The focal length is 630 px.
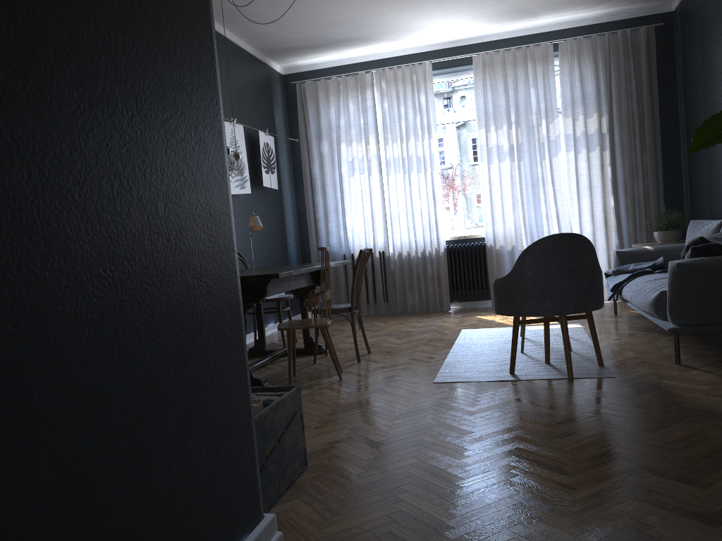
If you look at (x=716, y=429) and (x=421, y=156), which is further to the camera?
(x=421, y=156)

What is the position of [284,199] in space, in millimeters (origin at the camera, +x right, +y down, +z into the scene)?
(-887, -937, 7245)

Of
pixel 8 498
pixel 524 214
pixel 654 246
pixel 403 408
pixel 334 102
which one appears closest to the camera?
pixel 8 498

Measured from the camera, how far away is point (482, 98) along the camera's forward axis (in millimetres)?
6788

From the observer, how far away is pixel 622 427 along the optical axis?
2569 mm

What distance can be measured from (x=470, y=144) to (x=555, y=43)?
138 centimetres

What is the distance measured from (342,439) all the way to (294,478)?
1.59 feet

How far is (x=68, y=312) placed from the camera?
43.6 inches

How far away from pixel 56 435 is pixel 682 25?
689cm

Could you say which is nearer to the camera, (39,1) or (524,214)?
(39,1)

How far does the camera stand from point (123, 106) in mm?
1307

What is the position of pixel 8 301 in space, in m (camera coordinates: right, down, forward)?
(-0.55, 0.03, 0.98)

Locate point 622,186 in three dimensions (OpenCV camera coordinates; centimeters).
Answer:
(273, -98, 652)

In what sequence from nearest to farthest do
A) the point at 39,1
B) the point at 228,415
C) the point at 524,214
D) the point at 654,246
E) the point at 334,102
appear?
the point at 39,1 → the point at 228,415 → the point at 654,246 → the point at 524,214 → the point at 334,102

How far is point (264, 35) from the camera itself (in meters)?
6.23

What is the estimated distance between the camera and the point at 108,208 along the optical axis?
1238 millimetres

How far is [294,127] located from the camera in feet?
24.6

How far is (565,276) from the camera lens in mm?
3433

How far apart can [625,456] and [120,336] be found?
5.99 ft

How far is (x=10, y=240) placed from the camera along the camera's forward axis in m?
0.99

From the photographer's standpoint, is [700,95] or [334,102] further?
[334,102]

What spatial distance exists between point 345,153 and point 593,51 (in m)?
2.84

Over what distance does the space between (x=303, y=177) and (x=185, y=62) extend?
5786mm
